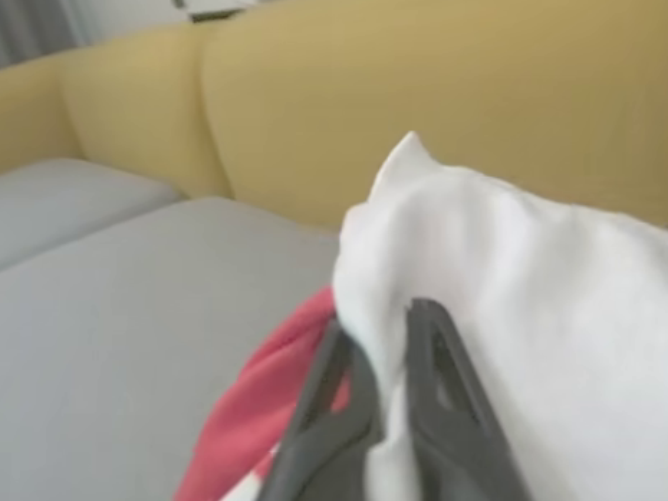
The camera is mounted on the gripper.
**Question:** What's the depth of pixel column 9, row 348 in this frame? No need to be exact.
**Answer:** About 1.0 m.

**Question:** Okay, pixel column 150, row 7 versus pixel column 453, row 124: which one's closer to the camera?
**Answer:** Pixel column 453, row 124.

**Question:** Tell me how far into the scene pixel column 285, row 167 sits, measured from the camera. No need to be exact.
**Answer:** About 1.3 m.

**Question:** Distance from pixel column 453, row 124 to pixel column 150, row 7? No need to be exact.
**Answer:** About 1.8 m.

**Question:** Does pixel column 219, row 218 fall at a range of less than 2.8 m from the camera?
**Answer:** Yes.

**Question:** What is the depth value of pixel column 242, row 151? No need to be exact.
**Answer:** About 1.4 m.

**Question:** What distance is pixel column 137, row 303 from the camera at? No need to be exact.
**Answer:** About 0.9 m.

**Question:** What's the length of the vector from pixel column 137, row 303 to pixel column 242, row 151? No need to be exact.
**Answer:** About 0.5 m.

